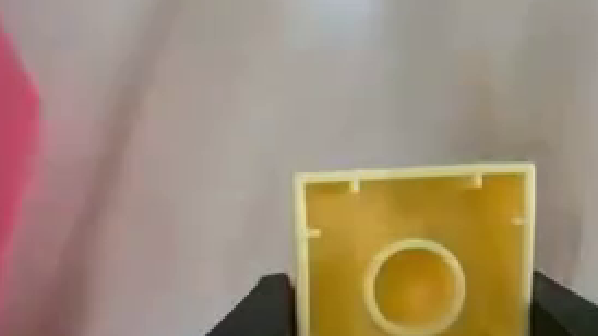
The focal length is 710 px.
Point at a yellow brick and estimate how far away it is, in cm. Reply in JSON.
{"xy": [415, 286], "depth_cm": 9.2}
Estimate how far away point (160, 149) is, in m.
0.182
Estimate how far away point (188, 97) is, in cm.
18.6
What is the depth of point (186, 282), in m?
0.171
